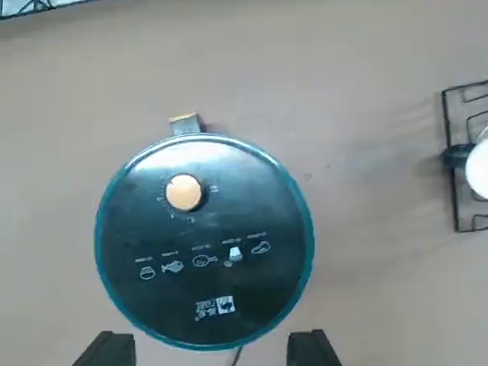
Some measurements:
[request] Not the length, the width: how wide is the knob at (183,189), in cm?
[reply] 3.3 centimeters
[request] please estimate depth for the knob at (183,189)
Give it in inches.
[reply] 12.2 inches
